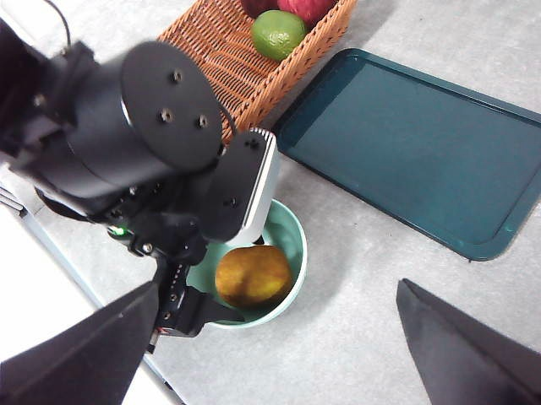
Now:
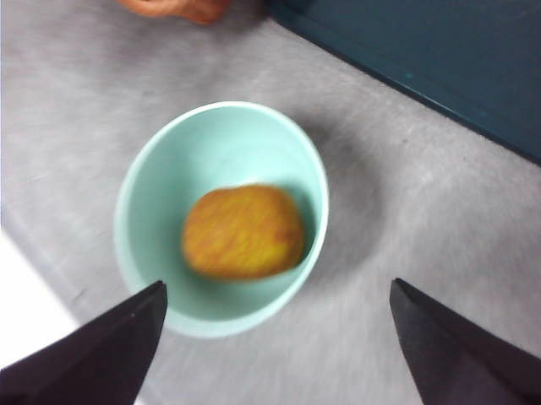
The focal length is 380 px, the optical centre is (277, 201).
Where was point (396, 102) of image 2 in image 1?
[350, 200]
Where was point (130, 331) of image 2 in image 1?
on the gripper
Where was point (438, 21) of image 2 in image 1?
[374, 155]
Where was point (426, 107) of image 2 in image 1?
[368, 204]
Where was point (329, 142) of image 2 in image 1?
[309, 222]
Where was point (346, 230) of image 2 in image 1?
[319, 278]
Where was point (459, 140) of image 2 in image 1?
[387, 223]
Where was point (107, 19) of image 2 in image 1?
hidden
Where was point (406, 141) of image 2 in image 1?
[356, 223]
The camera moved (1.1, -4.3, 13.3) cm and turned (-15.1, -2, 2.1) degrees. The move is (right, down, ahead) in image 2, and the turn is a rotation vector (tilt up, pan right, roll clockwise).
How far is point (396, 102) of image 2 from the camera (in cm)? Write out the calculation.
In image 1: (350, 200)
Lens distortion: small
With the camera's turn undone = (350, 200) rotated by (15.1, 2, -2.1) degrees = (365, 94)
Shift in x = 365 - 396 = -31 px
Pixels from centre = 365 - 277 = 88 px
Depth = (focal length * move right - pixels from centre * move ahead) / shift = (380 * 1.1 - 88 * 13.3) / (-31) = (418 - 1170.4) / (-31) = -752.4 / (-31) = 24.3 cm
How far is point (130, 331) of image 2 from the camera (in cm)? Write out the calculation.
In image 1: it moves with the camera, so can't triangulate
Estimated depth: about 9.8 cm
